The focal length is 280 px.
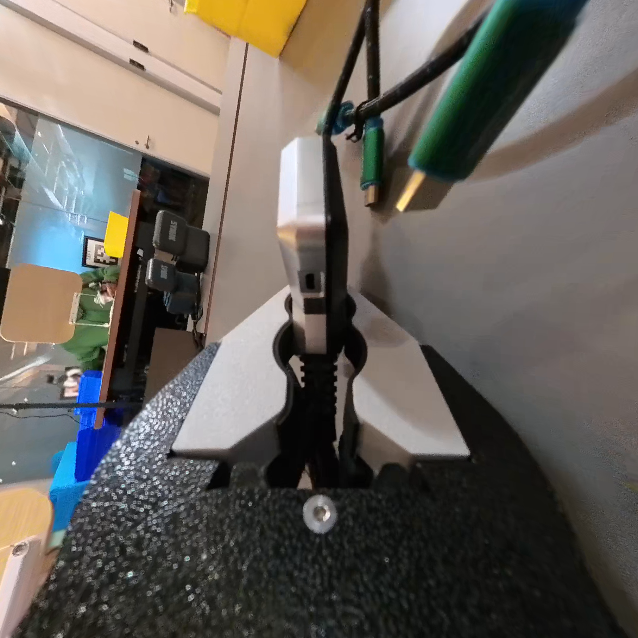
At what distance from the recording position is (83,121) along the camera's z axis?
121.47 inches

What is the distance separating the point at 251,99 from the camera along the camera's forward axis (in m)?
0.42

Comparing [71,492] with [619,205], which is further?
[71,492]

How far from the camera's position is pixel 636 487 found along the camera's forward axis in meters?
0.07

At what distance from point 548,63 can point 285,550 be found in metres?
0.11

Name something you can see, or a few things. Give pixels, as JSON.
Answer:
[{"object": "framed black-and-white coded marker", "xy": [102, 258]}]

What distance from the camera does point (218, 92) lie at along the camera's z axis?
12.688ft

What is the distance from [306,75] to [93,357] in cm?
223.6

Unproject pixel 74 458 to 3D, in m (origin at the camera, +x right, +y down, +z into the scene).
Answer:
(-1.452, 0.828, 1.670)

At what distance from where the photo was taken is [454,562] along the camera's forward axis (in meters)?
0.04

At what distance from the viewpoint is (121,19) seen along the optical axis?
10.707 feet

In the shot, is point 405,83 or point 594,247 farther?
point 405,83

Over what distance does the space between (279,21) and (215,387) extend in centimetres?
40.7

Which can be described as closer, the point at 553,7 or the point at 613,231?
the point at 553,7

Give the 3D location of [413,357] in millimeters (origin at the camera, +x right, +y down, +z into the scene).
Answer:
(30, 12, 90)

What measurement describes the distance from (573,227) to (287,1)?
373mm

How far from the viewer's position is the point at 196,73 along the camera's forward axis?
12.208ft

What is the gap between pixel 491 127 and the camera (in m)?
0.07
